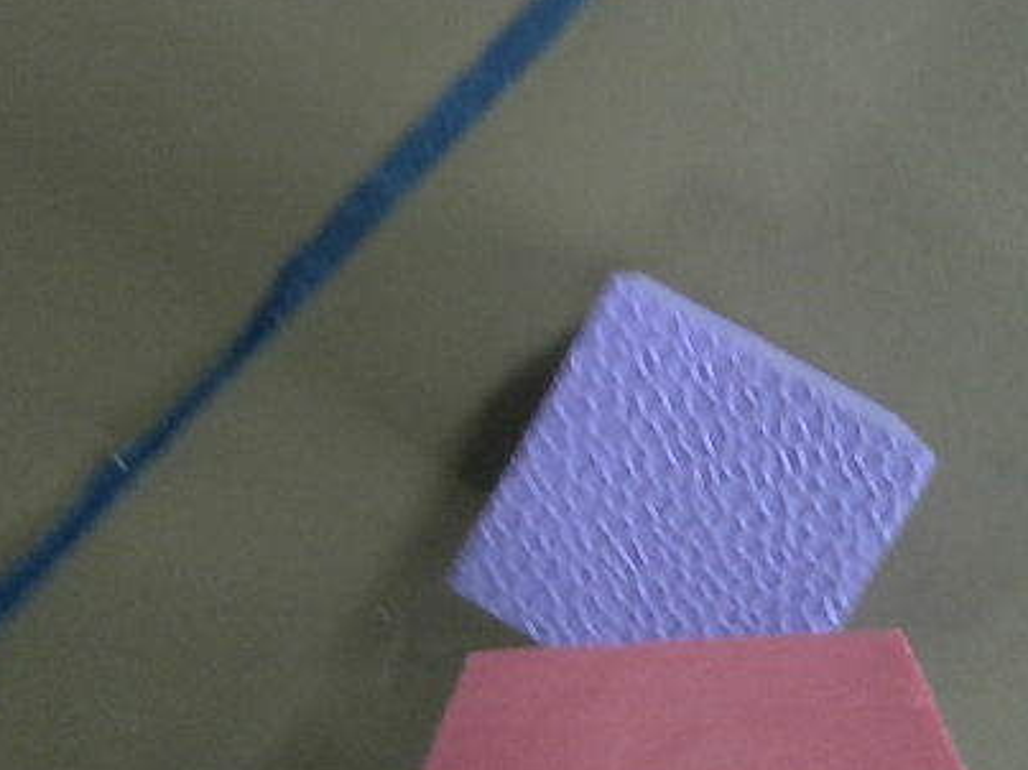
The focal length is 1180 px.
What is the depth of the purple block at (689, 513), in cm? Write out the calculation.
Physical size ≈ 6.0 cm
Edge pixels: (532, 426), (853, 604)
Size in the image = √((853 - 532)² + (604 - 426)²) = 367 px
Distance from the camera = focal length · physical size / size in the image = 1180 · 6.0 / 367 = 19.3 cm
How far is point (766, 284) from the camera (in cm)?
25.0
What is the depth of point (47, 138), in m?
0.27
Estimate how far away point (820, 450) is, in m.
0.19
